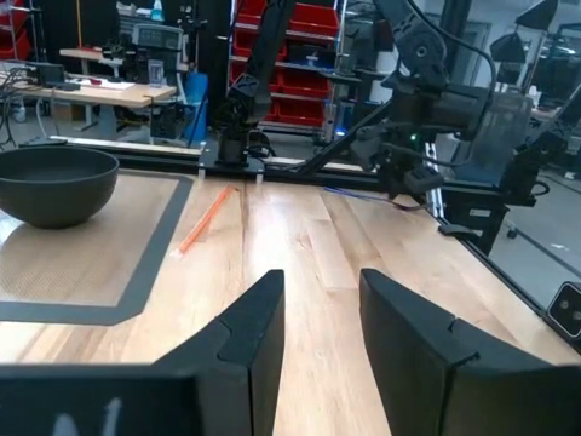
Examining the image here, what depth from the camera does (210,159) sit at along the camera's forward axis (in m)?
0.777

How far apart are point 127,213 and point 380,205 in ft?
1.442

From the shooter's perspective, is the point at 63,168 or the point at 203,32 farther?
the point at 203,32

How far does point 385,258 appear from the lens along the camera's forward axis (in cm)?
53.2

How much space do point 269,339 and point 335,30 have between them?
4.609m

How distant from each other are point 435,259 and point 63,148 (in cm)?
54.2

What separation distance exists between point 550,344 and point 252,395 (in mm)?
443

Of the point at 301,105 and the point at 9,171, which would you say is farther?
the point at 301,105

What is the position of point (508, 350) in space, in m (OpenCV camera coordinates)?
(0.035, 0.021, 0.062)

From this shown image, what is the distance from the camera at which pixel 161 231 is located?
510mm

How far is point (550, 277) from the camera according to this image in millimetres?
2546

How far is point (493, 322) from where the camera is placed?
0.421m

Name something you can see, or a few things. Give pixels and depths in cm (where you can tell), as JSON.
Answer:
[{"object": "bowl", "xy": [51, 182]}, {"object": "orange stick", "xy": [205, 221], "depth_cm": 55.5}]

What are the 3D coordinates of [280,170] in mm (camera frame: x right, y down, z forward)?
(-21, -95, 784)

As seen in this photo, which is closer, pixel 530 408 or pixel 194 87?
pixel 530 408

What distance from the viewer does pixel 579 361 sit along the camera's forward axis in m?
0.375

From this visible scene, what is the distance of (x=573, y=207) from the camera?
4046 mm

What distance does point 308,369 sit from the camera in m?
0.321
